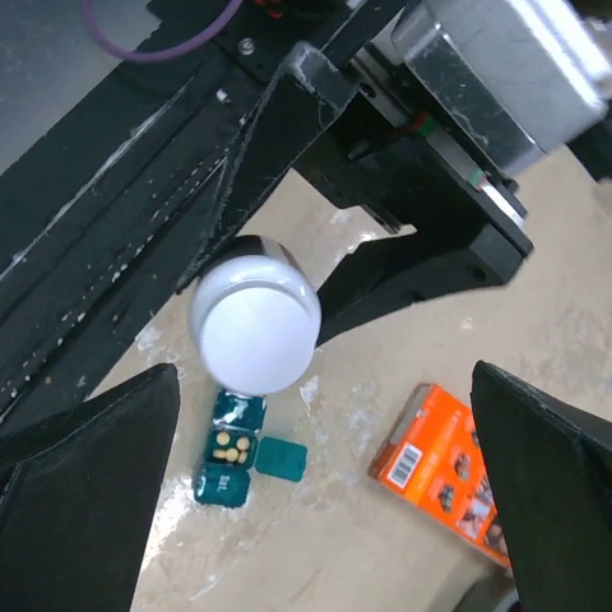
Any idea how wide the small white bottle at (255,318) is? Roughly 5.2 centimetres
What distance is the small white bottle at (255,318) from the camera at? Roughly 16.6 centimetres
